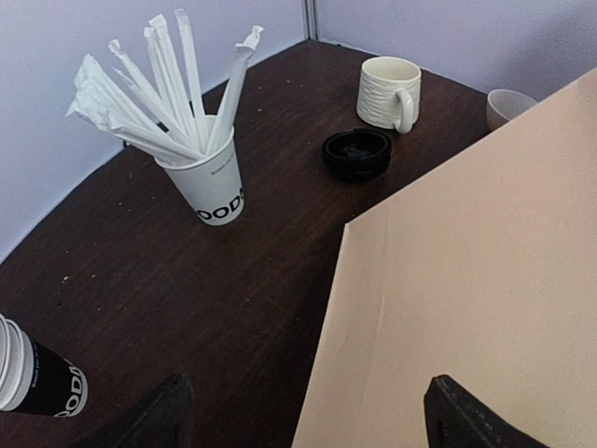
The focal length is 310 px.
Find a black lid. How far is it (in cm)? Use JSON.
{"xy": [351, 156], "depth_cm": 39.5}
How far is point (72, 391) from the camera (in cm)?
23.0
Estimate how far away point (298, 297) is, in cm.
31.1
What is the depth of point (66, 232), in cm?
39.4
